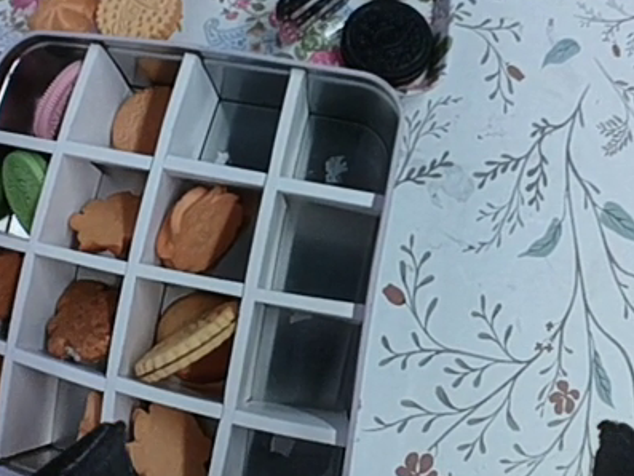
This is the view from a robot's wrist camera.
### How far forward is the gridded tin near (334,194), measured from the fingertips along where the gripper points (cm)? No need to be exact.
about 12 centimetres

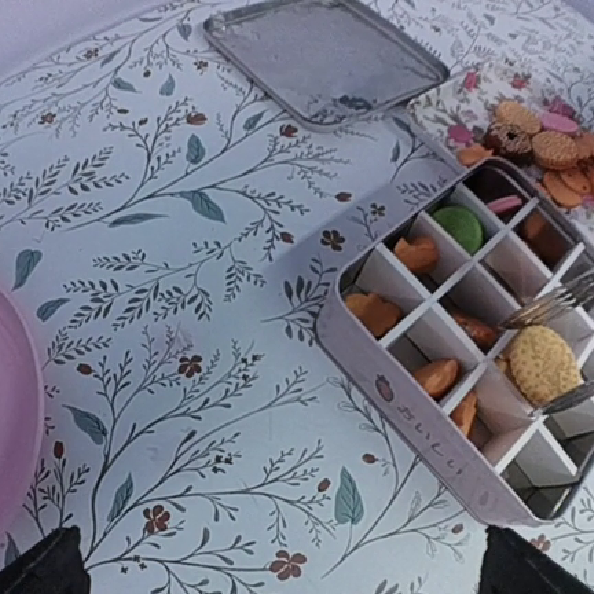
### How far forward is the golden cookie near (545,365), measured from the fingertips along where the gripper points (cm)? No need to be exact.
about 14 centimetres

